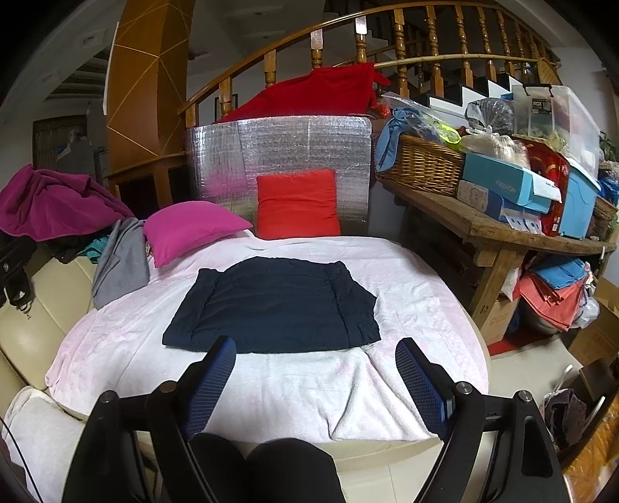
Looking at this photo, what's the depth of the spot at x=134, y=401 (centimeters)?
about 6.2 centimeters
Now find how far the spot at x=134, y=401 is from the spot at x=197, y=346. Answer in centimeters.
about 43.7 centimeters
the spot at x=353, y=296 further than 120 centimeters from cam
no
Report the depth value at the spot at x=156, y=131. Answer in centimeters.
about 80.3 centimeters
